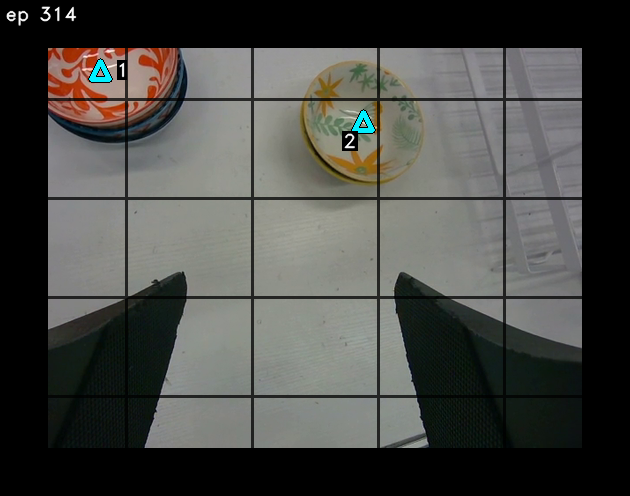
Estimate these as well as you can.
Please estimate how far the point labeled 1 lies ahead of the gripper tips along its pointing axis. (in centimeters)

around 23.2 cm

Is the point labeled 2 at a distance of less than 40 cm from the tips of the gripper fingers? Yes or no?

yes

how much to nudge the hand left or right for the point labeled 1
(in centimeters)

left by 17.2 cm

